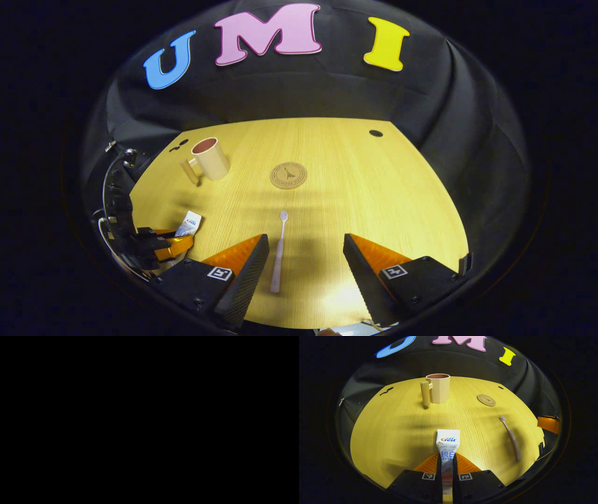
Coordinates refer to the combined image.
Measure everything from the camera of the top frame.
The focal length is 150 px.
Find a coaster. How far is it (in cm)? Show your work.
Location: (288, 175)
Edge pixels: (269, 175), (307, 175)
Span in the image = 307 - 269 = 38 px
True span ~ 9.3 cm
Depth = focal length * true span / span in the image = 150 * 9.3 / 38 = 36.7 cm
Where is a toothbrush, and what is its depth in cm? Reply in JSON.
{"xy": [279, 252], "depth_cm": 22.0}
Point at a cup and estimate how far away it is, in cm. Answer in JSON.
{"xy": [210, 159], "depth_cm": 32.2}
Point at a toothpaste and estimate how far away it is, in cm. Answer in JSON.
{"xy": [188, 223], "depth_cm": 24.2}
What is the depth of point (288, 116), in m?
0.598
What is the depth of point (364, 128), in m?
0.547
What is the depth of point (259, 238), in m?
0.131
